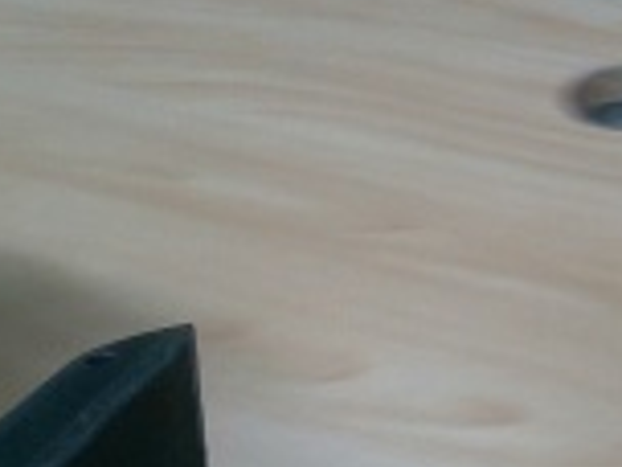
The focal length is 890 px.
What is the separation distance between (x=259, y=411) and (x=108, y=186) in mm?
141

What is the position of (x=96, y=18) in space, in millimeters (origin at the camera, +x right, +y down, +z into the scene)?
(-105, -107, 493)

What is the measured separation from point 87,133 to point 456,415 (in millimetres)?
225

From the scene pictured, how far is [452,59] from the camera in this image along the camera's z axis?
1.279 feet

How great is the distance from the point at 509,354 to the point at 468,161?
0.100 m

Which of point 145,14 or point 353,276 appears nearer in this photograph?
point 353,276

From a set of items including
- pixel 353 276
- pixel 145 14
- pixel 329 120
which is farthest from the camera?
pixel 145 14

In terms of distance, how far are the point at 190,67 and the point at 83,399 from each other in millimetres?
361

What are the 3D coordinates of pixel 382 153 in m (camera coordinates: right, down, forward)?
(0.028, -0.030, 0.343)

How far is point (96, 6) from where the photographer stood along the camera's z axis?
19.94 inches

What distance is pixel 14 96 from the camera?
43.9cm

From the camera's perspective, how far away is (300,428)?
244mm

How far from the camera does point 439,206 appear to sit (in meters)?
0.310

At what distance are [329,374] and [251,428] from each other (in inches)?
1.06

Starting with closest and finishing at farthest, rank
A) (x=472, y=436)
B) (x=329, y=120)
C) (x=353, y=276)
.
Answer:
(x=472, y=436), (x=353, y=276), (x=329, y=120)

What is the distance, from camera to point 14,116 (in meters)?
0.422

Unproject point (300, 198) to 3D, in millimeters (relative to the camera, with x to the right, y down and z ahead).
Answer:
(-2, -12, 330)

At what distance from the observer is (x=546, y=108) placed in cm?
34.5

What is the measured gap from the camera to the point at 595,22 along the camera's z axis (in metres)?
0.392

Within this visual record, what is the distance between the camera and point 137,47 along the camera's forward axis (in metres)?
0.455

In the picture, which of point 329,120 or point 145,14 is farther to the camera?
point 145,14

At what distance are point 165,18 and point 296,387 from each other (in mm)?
273

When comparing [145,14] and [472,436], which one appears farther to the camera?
[145,14]
